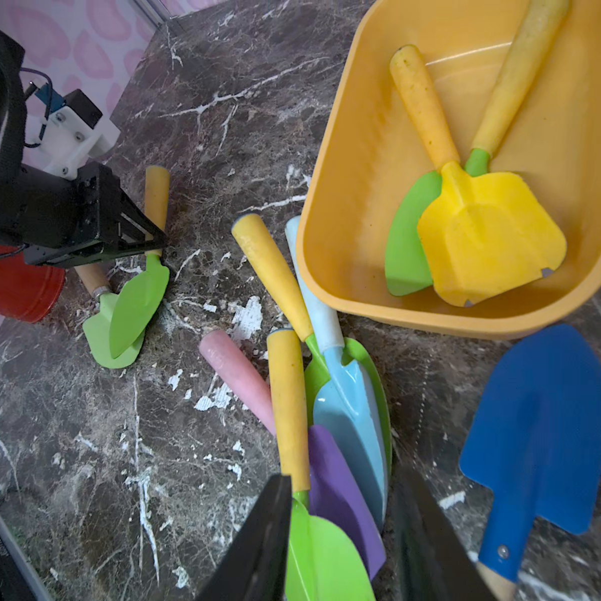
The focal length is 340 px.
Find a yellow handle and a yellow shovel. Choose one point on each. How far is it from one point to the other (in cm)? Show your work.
Yellow handle: pixel (408, 69), depth ≈ 24.8 cm
Yellow shovel: pixel (492, 239), depth ≈ 20.7 cm
Gap in the image plane ≈ 13.1 cm
Depth gap = 24.8 - 20.7 = 4.1 cm
Distance = √(gap in the image plane² + depth gap²) = √(13.1² + 4.1²) = 13.7 cm
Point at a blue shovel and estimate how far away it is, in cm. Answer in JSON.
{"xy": [535, 447], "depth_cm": 17.7}
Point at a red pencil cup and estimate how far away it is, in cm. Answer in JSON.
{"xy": [11, 289], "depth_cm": 42.6}
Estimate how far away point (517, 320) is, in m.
0.14
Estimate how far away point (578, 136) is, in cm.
21.9
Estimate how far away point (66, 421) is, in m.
0.37
